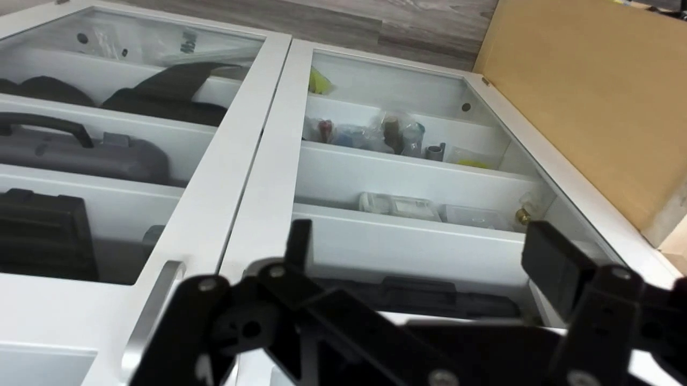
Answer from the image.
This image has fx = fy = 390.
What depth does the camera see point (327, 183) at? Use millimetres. 776
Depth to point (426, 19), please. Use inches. 50.5
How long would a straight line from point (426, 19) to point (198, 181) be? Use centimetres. 106.0
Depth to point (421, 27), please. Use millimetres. 1295
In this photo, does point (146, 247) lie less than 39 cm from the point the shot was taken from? No
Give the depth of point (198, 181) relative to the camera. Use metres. 0.500
